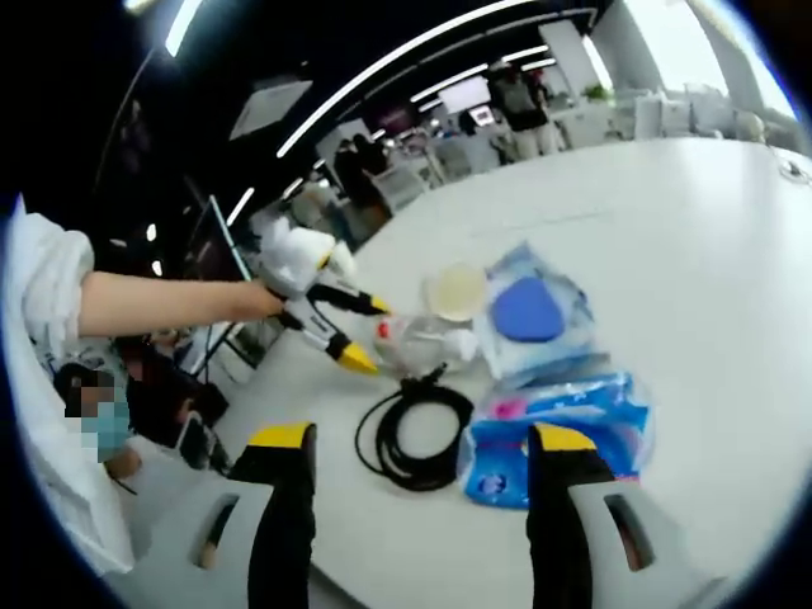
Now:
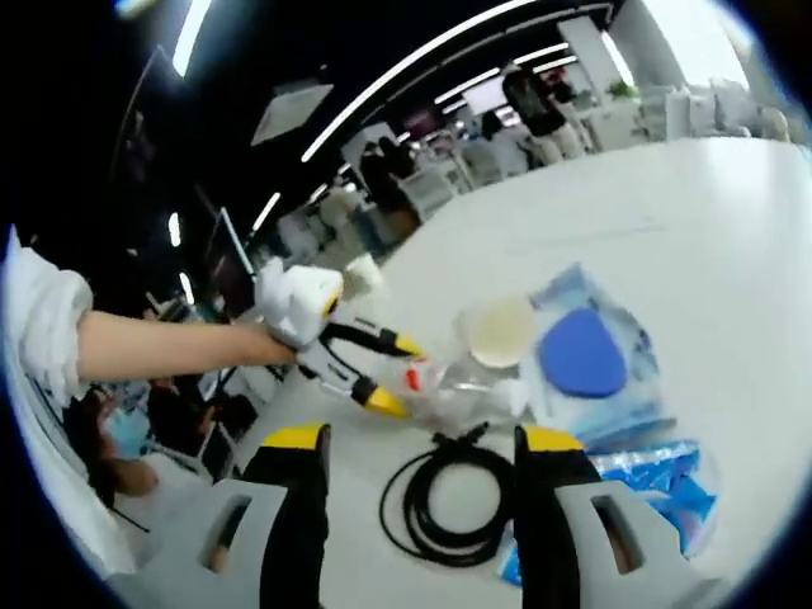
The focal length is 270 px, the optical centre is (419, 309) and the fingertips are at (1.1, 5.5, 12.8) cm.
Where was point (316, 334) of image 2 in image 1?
[307, 286]
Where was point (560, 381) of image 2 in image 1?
[507, 331]
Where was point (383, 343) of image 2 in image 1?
[360, 302]
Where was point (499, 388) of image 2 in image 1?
[454, 337]
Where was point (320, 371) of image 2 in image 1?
[304, 321]
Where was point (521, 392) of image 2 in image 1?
[470, 339]
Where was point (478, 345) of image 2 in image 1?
[438, 305]
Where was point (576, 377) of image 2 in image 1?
[521, 327]
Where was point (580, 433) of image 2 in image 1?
[524, 369]
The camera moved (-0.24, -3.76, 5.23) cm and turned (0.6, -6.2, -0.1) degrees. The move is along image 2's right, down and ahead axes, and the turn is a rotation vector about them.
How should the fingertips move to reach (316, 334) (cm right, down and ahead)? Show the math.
Match in image 1: (307, 286)
Lens distortion: too large to triangulate
Estimated depth ≈ 24.6 cm
Right of the camera ≈ -9.9 cm
Down from the camera ≈ 2.4 cm
From the fingertips = (right, down, depth) - fingertips = (-9.9, 2.4, 24.6) - (1.1, 5.5, 12.8) = (-11.0, -3.1, 11.8) cm
If I closed now, would that point be between the fingertips? no
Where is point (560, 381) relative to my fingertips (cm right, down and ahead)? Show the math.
Match in image 1: (507, 331)
Lens distortion: too large to triangulate
Estimated depth ≈ 20.6 cm
Right of the camera ≈ 12.3 cm
Down from the camera ≈ 6.3 cm
From the fingertips = (right, down, depth) - fingertips = (12.3, 6.3, 20.6) - (1.1, 5.5, 12.8) = (11.2, 0.8, 7.8) cm
If I closed now, would that point be between the fingertips? no
